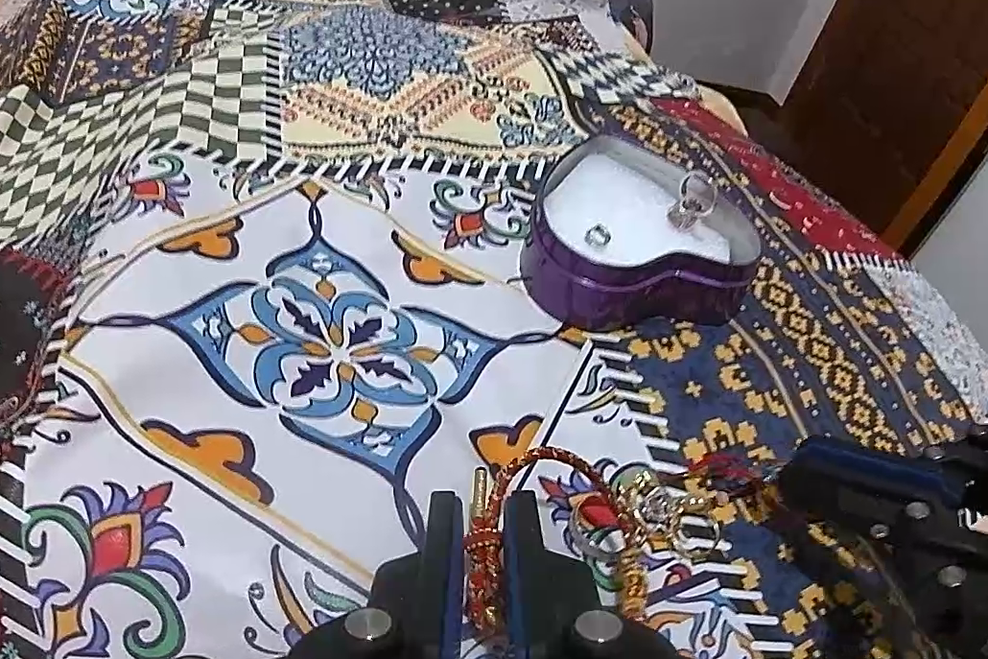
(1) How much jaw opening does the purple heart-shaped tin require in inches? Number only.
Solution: 3.8
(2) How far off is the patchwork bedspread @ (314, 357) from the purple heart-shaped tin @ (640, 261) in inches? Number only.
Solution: 4.7
